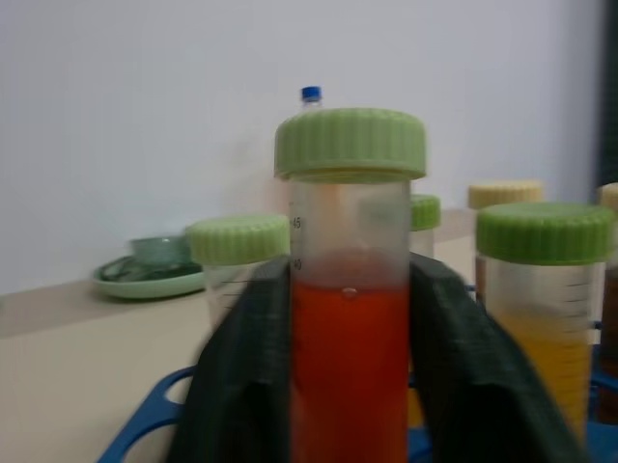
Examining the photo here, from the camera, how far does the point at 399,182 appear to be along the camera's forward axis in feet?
0.283

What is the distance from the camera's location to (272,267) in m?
0.101

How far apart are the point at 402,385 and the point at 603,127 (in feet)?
4.040

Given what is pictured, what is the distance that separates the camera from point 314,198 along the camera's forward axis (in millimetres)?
85

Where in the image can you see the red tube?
(349, 357)

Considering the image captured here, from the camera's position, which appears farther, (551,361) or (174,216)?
(174,216)

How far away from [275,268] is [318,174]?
1.18 inches

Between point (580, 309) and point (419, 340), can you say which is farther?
point (580, 309)

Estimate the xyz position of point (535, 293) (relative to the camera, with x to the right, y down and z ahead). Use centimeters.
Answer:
(6.3, 1.7, 10.6)

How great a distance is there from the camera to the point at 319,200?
3.31 inches

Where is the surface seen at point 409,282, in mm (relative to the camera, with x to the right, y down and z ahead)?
(24, 12, 94)

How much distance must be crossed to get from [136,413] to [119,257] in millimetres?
463

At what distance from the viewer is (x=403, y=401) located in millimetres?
93

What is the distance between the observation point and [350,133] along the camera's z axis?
75 millimetres

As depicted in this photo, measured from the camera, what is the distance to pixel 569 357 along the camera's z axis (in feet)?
0.368

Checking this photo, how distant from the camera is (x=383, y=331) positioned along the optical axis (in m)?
0.086

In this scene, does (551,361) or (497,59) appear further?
(497,59)
